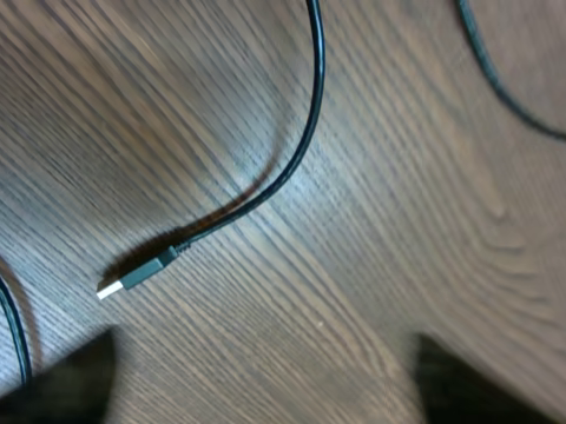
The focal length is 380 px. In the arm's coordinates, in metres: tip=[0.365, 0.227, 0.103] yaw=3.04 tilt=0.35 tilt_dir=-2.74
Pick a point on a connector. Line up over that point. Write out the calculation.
Connector: at (157, 263)
Going straight down, the gripper lands at: (206, 221)
Gap right in the image ≈ -0.025 m
Gap up in the image ≈ -0.016 m
Image right, in the arm's axes = (cos(yaw), sin(yaw)) = (cos(3.04), sin(3.04)) = (-0.995, 0.101)
Image up, in the arm's axes = (-sin(yaw), cos(yaw)) = (-0.101, -0.995)
Move = gap right × image right + gap up × image up = -0.025 × (-0.995, 0.101) + (-0.016) × (-0.101, -0.995) = (0.026, 0.013) m
Goal = tip + move = (0.365, 0.227) + (0.026, 0.013) = (0.391, 0.240) m
Distance to move = √(0.026² + 0.013²) = 0.029 m
Lined up before moving (within 0.02 m)? 0.029 ≥ 0.02, so no
